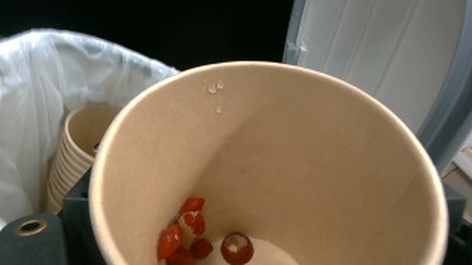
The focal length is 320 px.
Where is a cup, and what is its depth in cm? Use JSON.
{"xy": [256, 136], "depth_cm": 11.8}
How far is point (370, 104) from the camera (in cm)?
8.6
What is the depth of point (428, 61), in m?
0.13
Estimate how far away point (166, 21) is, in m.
1.18
